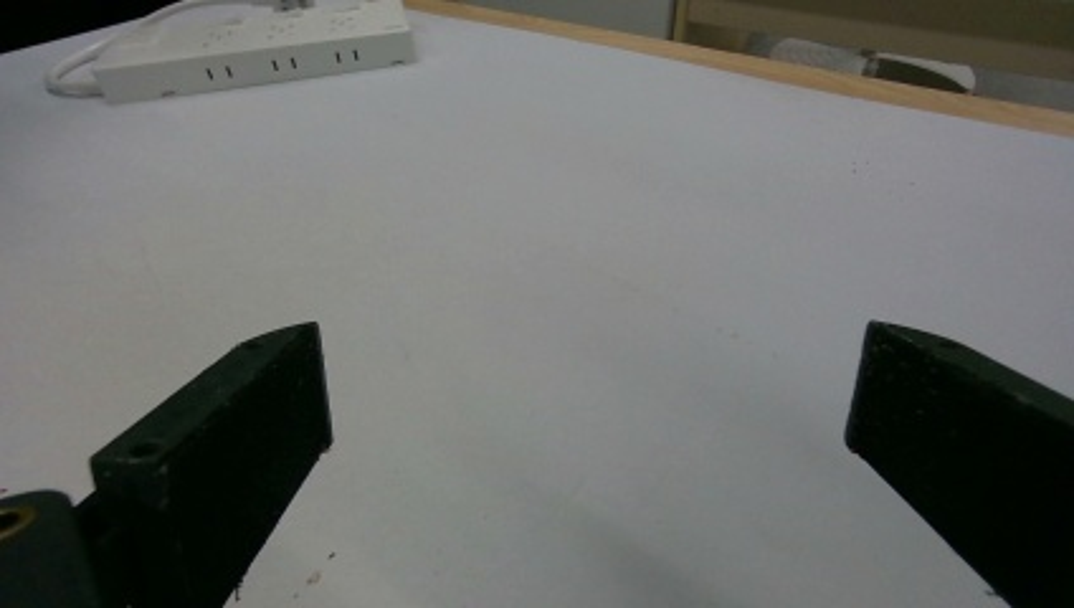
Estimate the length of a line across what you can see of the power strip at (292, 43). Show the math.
Real span ≈ 20.9 cm
Endpoints: (92, 69), (409, 29)
Apparent span = √((409 - 92)² + (69 - 29)²) = 320 px
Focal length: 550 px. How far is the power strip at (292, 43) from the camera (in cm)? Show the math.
Distance from the camera = focal length · real span / apparent span = 550 · 20.9 / 320 = 35.9 cm
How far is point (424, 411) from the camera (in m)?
0.179
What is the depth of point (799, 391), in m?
0.179
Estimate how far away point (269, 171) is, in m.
0.299
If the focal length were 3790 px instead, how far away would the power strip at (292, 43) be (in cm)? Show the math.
Distance from the camera = focal length · real span / apparent span = 3790 · 20.9 / 320 = 247.5 cm
